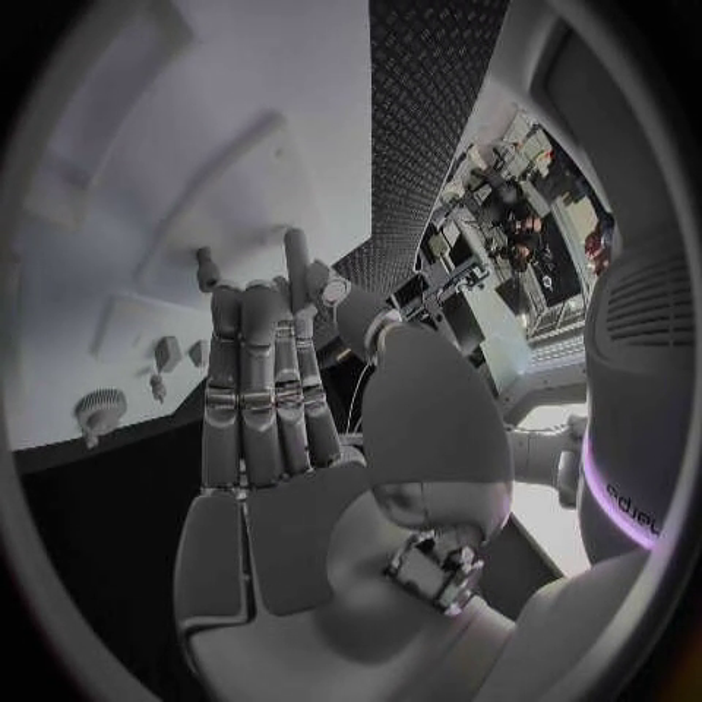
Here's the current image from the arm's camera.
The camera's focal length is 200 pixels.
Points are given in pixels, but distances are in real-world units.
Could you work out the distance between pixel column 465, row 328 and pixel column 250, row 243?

Approximately 128.0 centimetres.

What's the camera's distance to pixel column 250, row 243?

11.6 centimetres or so.

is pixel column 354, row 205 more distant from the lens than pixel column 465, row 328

No.

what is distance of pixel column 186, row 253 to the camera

8.6 centimetres.

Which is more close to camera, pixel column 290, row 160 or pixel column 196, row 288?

It's pixel column 290, row 160.

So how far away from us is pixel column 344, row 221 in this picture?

Somewhere near 16.8 centimetres.

